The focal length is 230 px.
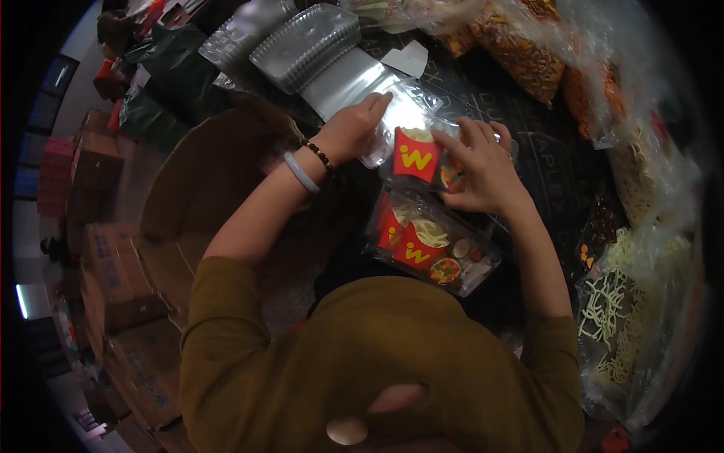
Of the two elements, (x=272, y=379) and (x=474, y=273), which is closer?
(x=272, y=379)

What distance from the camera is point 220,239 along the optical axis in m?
0.259

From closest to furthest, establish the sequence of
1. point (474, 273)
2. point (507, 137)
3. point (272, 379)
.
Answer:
point (272, 379)
point (507, 137)
point (474, 273)

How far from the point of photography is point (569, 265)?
33.2cm

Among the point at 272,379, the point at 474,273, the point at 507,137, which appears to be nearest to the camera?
the point at 272,379

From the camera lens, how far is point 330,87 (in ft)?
1.259

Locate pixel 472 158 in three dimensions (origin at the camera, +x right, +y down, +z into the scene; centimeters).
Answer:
(13.5, -9.1, 26.3)

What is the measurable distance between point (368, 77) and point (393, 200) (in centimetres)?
24.4

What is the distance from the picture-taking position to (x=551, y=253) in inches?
9.59

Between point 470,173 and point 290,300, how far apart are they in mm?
1012

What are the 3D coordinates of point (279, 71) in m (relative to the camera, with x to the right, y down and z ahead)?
(-0.152, -0.276, 0.314)

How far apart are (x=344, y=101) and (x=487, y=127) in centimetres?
25.4

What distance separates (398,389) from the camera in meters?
0.163

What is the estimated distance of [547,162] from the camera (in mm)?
340

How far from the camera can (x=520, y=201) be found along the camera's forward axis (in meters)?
0.250

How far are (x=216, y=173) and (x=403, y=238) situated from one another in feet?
2.203

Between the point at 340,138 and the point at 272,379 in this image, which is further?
the point at 340,138

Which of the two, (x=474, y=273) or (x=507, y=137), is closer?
(x=507, y=137)

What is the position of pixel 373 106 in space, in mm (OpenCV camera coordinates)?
(10, -169, 284)

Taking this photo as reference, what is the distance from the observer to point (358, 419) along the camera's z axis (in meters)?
0.131

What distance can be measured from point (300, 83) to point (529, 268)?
497mm

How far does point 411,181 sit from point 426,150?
8.1 cm

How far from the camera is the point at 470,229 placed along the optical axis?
1.202 feet
